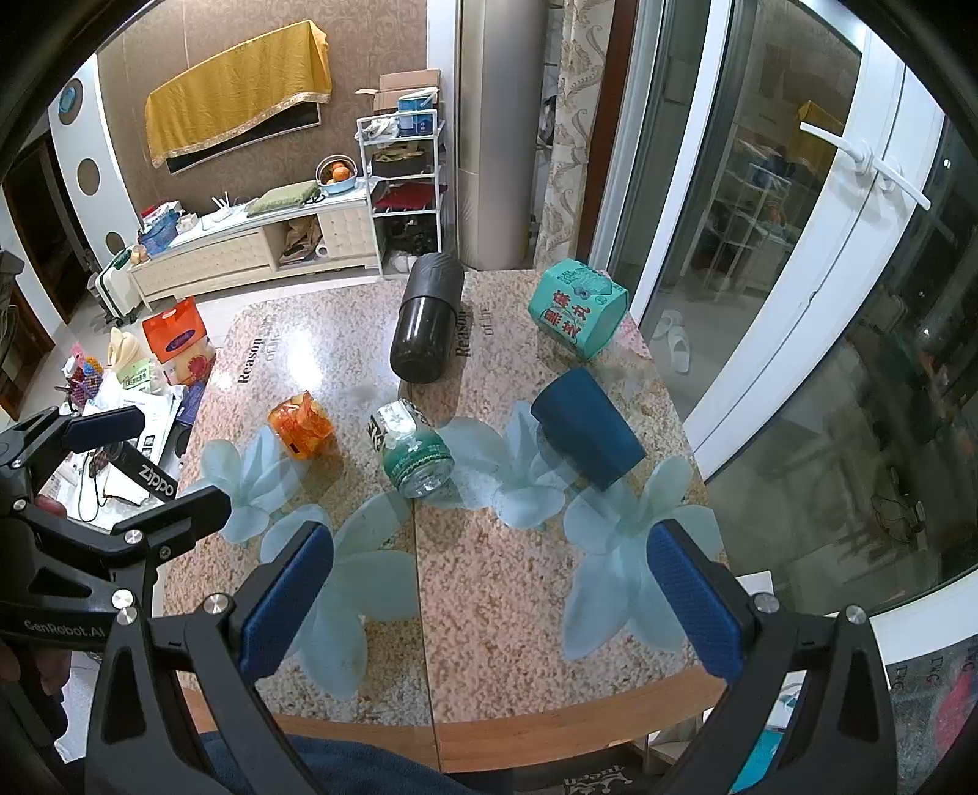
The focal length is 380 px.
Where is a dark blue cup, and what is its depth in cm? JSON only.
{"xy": [587, 428], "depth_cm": 35.5}
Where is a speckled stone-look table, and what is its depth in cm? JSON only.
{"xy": [489, 612], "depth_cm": 31.1}
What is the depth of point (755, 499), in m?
1.125
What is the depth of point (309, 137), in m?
1.363
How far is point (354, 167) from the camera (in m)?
1.475
